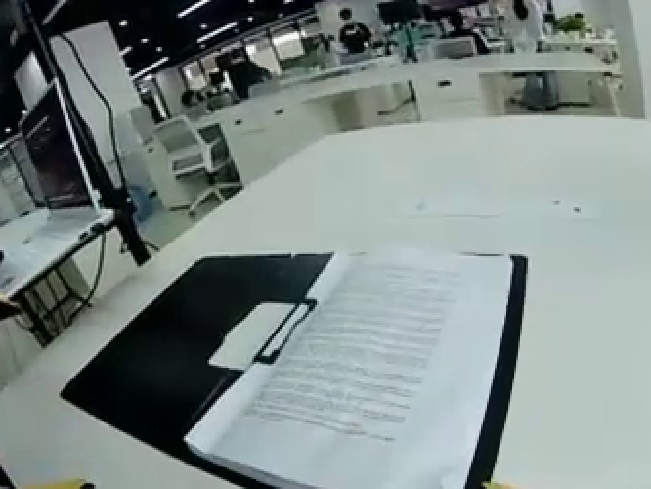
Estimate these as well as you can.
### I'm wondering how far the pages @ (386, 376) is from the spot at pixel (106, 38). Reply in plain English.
The spot at pixel (106, 38) and the pages @ (386, 376) are 209.5 in apart.

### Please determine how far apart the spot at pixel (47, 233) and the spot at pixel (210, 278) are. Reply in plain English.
The Euclidean distance from the spot at pixel (47, 233) to the spot at pixel (210, 278) measures 14.8 in.

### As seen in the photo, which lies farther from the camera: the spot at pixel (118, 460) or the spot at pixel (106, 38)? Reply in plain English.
Looking at the spot at pixel (118, 460) and the spot at pixel (106, 38), the one further back is the spot at pixel (106, 38).

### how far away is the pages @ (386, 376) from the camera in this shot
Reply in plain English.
The pages @ (386, 376) appears at a camera distance of 12.1 in.

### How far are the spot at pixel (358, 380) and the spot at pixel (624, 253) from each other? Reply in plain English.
Measured in 3D, the distance from the spot at pixel (358, 380) to the spot at pixel (624, 253) is 13.1 in.

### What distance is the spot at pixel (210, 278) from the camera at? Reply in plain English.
The spot at pixel (210, 278) sits 22.7 in from the camera.

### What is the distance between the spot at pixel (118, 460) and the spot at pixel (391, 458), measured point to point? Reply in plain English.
The direct distance between the spot at pixel (118, 460) and the spot at pixel (391, 458) works out to 9.6 in.

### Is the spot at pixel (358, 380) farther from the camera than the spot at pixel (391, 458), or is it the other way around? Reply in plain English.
For the spot at pixel (358, 380) versus the spot at pixel (391, 458), the deeper object is the spot at pixel (358, 380).

